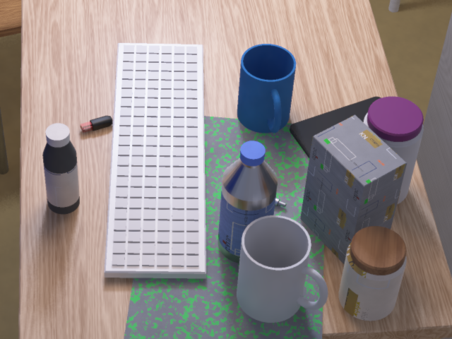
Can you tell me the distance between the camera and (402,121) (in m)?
1.488

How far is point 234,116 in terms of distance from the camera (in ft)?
5.523

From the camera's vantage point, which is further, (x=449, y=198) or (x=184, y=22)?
(x=449, y=198)

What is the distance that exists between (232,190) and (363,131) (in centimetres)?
18.3

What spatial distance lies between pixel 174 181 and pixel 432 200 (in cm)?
109.8

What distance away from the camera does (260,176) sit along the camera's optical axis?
1402 millimetres

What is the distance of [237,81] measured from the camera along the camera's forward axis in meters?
1.732

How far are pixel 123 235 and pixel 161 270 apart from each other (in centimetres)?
7.4

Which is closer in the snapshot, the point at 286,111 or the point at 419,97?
the point at 286,111

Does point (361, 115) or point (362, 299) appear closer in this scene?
point (362, 299)

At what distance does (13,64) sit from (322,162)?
1.750 m

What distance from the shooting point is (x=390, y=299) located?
4.674 ft

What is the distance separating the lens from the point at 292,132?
1.655 m

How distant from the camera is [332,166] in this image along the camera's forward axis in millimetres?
1427

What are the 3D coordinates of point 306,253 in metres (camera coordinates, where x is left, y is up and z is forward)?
(-0.097, -0.100, 1.380)

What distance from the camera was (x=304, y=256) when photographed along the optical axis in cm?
137.7

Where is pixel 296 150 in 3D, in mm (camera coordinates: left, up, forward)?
(-100, 28, 1641)
